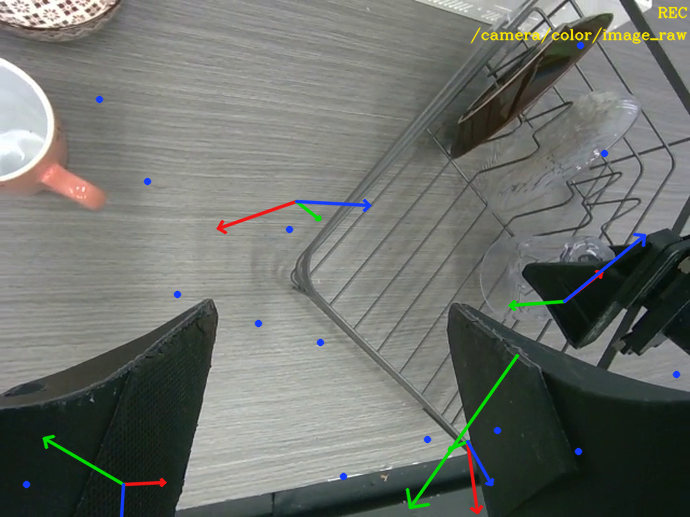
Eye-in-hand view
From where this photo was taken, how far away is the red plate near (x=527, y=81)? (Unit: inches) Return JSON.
{"answer_in": 12.1}
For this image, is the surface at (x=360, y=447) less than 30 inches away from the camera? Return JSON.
{"answer": true}
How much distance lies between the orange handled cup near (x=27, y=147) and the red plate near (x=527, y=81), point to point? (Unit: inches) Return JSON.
{"answer_in": 14.1}
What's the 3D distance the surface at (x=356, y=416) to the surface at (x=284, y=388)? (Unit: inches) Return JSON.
{"answer_in": 2.9}
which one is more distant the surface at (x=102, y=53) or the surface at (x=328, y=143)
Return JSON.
{"answer": "surface at (x=328, y=143)"}
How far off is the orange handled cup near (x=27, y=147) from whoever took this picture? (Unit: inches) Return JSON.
{"answer_in": 11.4}
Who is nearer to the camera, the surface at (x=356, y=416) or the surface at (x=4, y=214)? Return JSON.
{"answer": "surface at (x=4, y=214)"}
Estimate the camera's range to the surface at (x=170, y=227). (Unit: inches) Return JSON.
{"answer_in": 12.8}
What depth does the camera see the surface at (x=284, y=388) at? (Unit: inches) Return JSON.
{"answer_in": 13.9}
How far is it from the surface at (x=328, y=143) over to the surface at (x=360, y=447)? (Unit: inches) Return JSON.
{"answer_in": 10.7}
